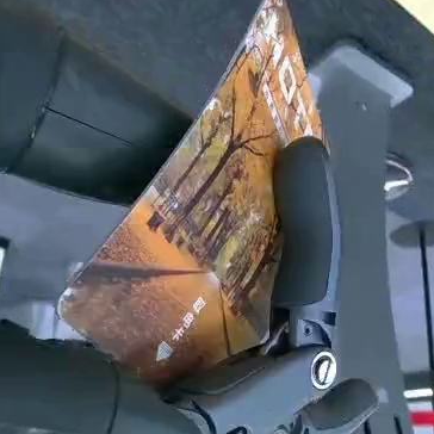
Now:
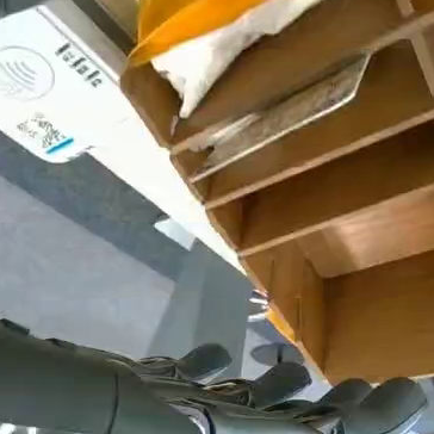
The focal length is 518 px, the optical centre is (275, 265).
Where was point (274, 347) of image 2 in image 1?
[416, 226]
